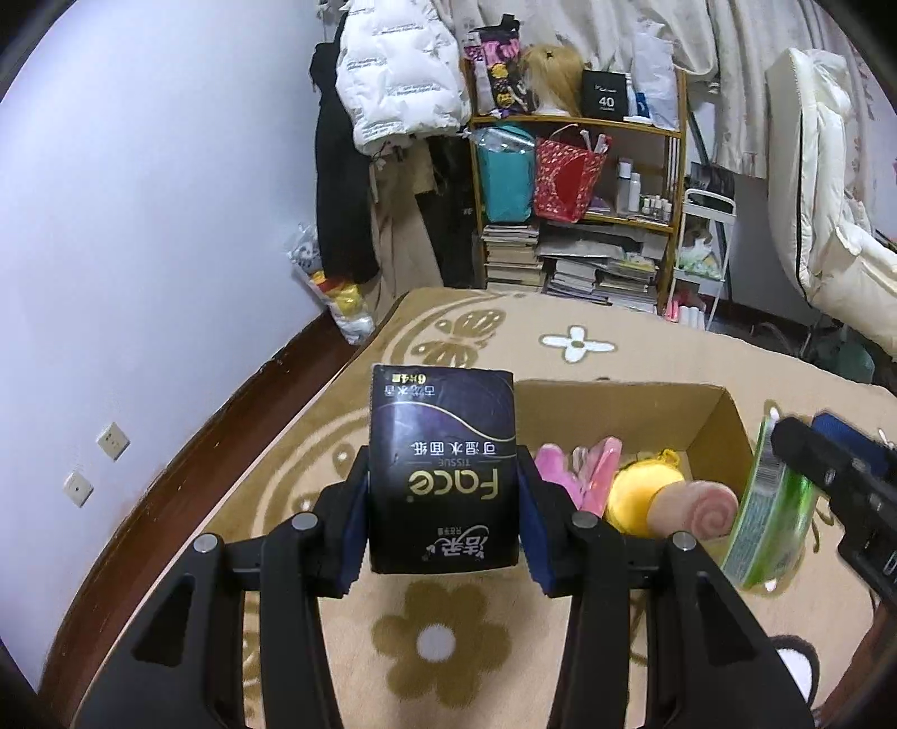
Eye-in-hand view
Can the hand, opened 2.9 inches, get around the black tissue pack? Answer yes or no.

Yes

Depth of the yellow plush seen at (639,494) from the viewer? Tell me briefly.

Roughly 10.3 inches.

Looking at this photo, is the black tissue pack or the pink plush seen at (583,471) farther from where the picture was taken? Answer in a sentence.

The pink plush is the farther one.

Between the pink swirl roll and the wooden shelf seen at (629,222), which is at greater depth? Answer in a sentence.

The wooden shelf, it's more distant.

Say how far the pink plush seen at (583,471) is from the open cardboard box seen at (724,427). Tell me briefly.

Roughly 6.0 inches.

